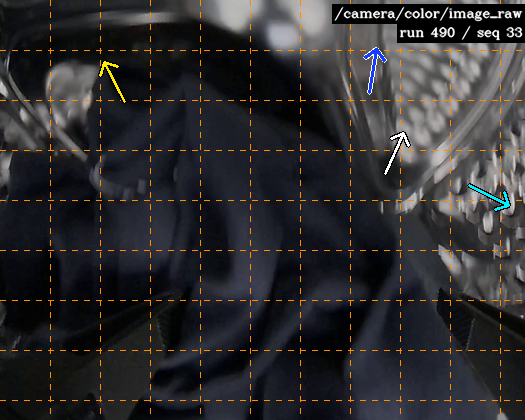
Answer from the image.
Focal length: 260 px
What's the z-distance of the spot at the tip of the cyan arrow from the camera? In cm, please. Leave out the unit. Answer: 17.1
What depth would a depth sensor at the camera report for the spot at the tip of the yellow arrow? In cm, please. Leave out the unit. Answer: 15.8
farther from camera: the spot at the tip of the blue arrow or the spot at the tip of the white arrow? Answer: spot at the tip of the white arrow
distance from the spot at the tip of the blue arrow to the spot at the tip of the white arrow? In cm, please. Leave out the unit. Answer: 10.3
